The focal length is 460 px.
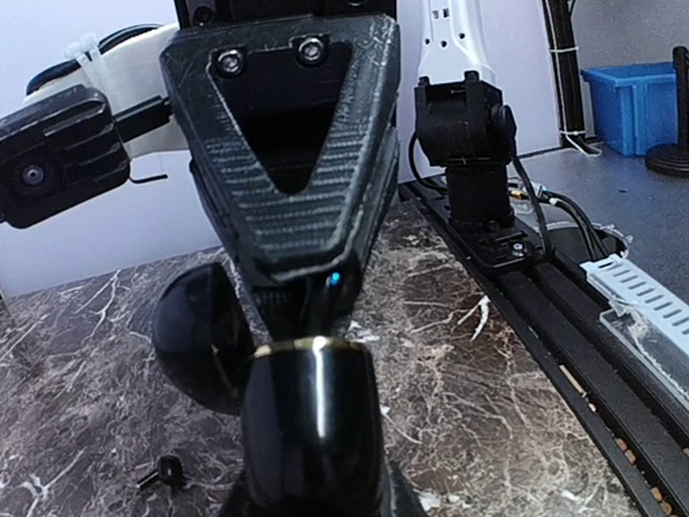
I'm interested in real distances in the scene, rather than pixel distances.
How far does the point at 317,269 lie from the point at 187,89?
0.058 metres

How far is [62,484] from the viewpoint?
0.238 m

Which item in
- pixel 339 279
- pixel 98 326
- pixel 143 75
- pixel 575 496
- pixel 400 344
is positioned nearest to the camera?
pixel 339 279

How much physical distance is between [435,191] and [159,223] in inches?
15.77

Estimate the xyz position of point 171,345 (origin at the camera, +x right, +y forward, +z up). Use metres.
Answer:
(-0.027, 0.068, -0.014)

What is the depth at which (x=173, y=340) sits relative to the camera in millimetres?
68

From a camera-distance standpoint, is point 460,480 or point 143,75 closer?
point 143,75

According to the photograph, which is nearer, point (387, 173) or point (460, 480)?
point (387, 173)

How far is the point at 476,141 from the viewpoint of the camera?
377 mm

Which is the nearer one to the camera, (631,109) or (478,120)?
(478,120)

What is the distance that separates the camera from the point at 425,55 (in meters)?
0.386

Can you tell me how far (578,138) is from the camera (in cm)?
63.6

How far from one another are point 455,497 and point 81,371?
1.099ft

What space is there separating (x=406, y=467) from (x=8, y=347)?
1.542 feet

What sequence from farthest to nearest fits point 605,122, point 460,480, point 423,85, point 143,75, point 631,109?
point 605,122 → point 631,109 → point 423,85 → point 460,480 → point 143,75

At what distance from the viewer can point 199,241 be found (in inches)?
26.08

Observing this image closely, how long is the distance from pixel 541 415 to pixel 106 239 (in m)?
0.644

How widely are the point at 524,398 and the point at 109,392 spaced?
0.306 m

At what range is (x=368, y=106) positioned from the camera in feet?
0.314

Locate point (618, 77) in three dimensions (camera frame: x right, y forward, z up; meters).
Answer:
(0.382, 0.526, 0.243)

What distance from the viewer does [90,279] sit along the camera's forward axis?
57.4 cm

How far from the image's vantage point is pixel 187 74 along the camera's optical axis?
4.04 inches

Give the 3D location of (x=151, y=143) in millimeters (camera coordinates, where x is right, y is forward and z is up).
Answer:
(-67, 148, 40)
